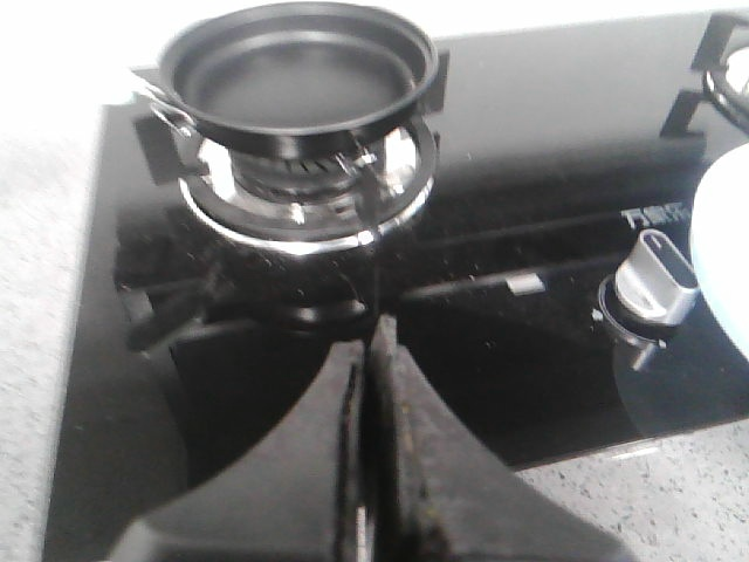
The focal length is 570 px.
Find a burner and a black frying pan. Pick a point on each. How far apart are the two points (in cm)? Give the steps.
Burner: pixel (284, 205), depth: about 36.2 cm
Black frying pan: pixel (300, 79), depth: about 37.5 cm
Gap across the image: about 8.4 cm
Depth gap = 37.5 - 36.2 = 1.3 cm
Straight-line distance = sqrt(gap across the image^2 + depth gap^2) = sqrt(8.4^2 + 1.3^2) = 8.5 cm
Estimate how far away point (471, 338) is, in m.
0.311
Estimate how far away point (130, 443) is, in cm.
26.9
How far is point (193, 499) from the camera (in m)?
0.061
